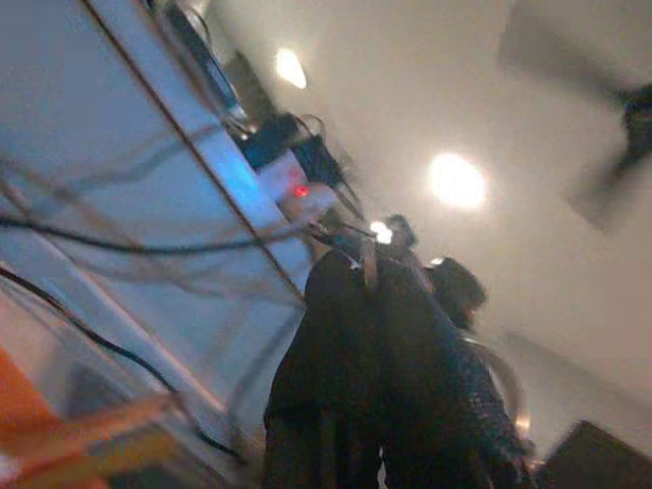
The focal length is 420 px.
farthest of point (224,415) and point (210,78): point (224,415)
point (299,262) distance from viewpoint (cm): 47.8
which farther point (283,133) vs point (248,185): point (283,133)
